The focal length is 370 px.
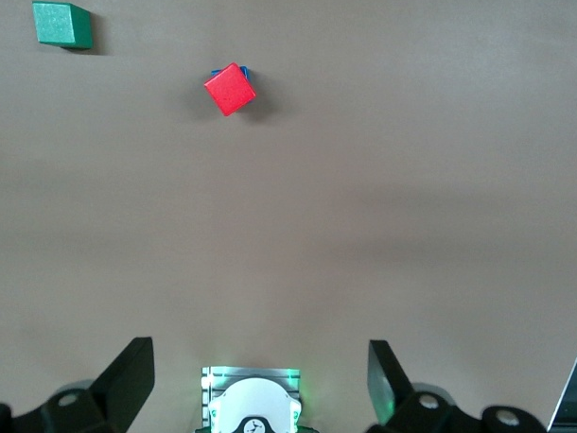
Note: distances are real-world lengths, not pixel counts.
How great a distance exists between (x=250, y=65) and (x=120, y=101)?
206 mm

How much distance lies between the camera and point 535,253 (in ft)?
2.200

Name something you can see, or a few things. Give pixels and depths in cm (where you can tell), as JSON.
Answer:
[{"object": "blue cube", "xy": [246, 73]}, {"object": "red block", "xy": [230, 89], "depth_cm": 46.6}]

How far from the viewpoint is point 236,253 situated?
647 mm

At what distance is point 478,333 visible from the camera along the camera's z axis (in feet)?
2.368

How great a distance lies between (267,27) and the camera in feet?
1.753

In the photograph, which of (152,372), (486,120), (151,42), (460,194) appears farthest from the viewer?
(460,194)

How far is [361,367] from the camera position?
0.737 metres

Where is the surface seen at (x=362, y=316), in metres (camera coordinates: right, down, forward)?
(0.142, 0.191, 0.699)

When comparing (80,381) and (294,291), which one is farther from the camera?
(80,381)

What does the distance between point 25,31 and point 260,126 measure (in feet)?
1.186

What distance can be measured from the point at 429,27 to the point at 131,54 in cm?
44.5

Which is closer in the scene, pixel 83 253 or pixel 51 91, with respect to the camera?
pixel 51 91

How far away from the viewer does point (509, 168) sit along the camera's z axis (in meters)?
0.617

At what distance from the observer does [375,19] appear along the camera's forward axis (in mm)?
536

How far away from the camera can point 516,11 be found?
1.774ft

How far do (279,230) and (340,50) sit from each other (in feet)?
0.992

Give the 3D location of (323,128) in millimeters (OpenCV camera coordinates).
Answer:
(57, -141, 584)
